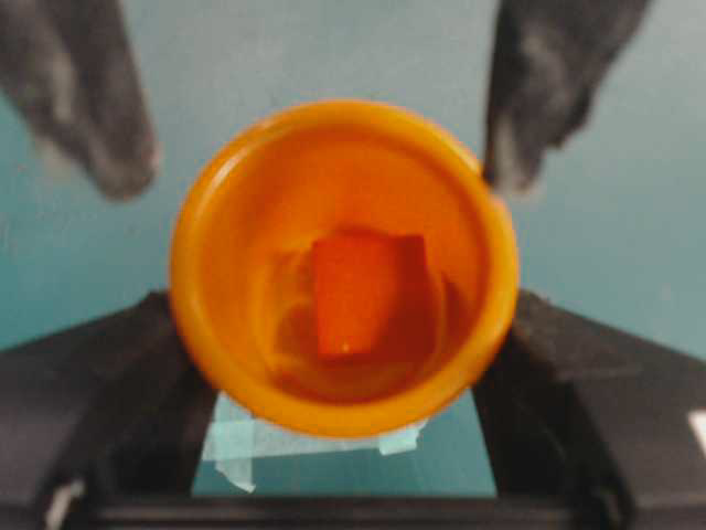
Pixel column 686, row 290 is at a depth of 8.8 in.
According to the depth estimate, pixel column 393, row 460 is 8.8 in from the camera.
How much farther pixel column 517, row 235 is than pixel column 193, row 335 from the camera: 4.9 in.
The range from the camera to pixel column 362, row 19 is 10.3 in.
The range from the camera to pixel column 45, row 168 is 10.1 in.
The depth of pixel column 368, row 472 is 8.8 in.
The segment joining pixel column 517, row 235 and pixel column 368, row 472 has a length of 3.6 in.
